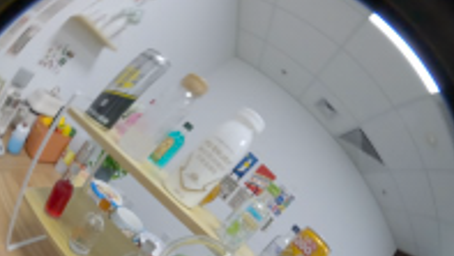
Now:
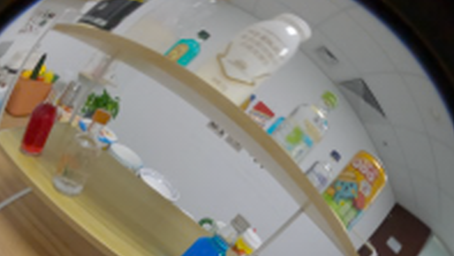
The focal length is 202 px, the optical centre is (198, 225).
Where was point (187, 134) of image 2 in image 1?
hidden
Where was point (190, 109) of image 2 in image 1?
hidden
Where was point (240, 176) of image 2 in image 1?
hidden
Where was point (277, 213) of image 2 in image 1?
out of view
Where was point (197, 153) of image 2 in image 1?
hidden
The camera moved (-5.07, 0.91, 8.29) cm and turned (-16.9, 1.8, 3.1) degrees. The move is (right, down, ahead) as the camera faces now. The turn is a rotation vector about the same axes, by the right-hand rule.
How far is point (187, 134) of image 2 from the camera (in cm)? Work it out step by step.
In image 1: hidden, so can't triangulate
Depth ≈ 180.1 cm
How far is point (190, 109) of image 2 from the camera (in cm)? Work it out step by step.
In image 1: hidden, so can't triangulate
Depth ≈ 169.3 cm
